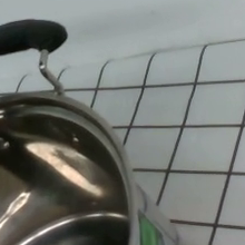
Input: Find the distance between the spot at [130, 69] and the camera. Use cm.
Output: Looks like 56.5cm.
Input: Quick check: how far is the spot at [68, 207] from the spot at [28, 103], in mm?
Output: Looks like 85mm.
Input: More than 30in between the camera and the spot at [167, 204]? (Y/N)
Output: N
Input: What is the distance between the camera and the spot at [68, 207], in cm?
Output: The spot at [68, 207] sits about 45.6cm away.
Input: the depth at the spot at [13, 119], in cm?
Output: Depth: 42.0cm.
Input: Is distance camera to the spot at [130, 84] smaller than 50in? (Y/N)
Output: Y
